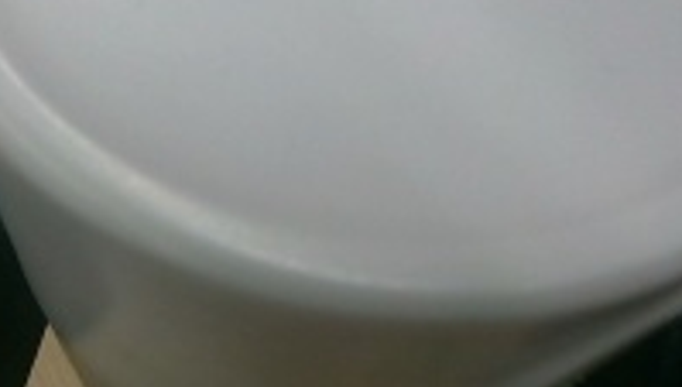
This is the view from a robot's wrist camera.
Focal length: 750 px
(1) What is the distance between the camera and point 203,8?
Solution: 5.3 cm
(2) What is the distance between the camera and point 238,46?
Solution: 5.2 cm
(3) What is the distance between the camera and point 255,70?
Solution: 5.2 cm
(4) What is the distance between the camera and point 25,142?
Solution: 4.6 cm
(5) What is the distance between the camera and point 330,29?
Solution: 5.4 cm
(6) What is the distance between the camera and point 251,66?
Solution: 5.2 cm
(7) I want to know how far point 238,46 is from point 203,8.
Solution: 0.4 cm
